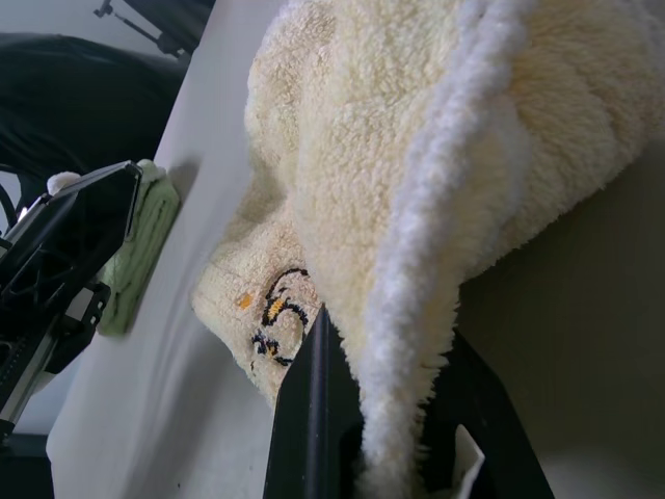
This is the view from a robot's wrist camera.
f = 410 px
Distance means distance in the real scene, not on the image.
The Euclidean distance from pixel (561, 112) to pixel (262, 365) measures 9 centimeters.
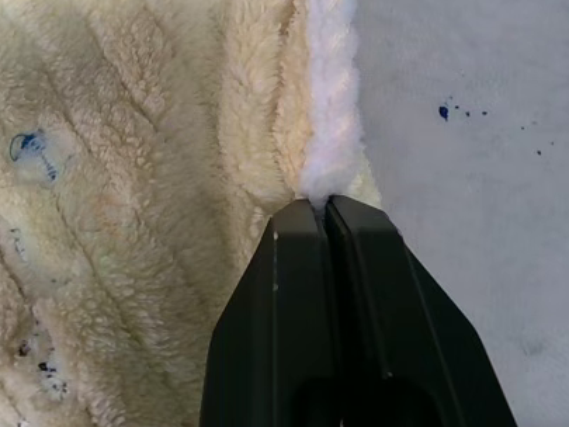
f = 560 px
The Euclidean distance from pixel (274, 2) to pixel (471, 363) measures 7 centimeters.
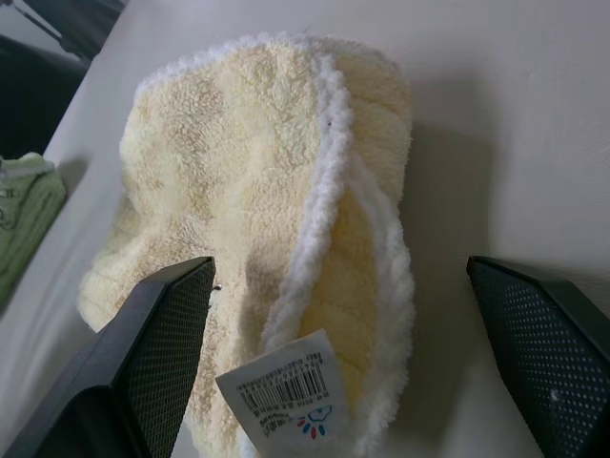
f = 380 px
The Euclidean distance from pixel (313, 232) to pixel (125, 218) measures 11 centimeters.
